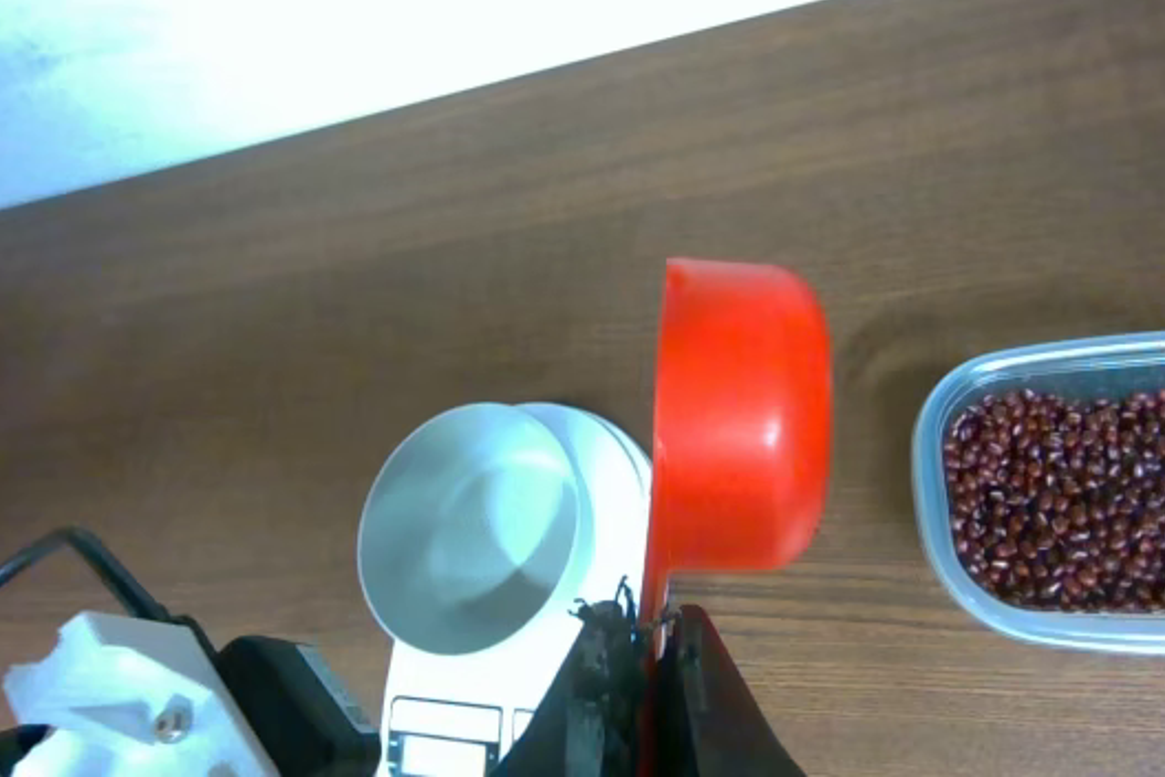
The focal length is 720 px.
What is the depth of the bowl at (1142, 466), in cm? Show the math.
Actual size ~ 12.1 cm
Opposite edges: (1142, 334), (1142, 652)
Size in pixels = 652 - 334 = 318 px
Distance = focal length * actual size / size in pixels = 720 * 12.1 / 318 = 27.4 cm
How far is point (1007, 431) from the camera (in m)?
0.307
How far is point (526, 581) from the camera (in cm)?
36.3
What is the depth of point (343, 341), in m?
0.525
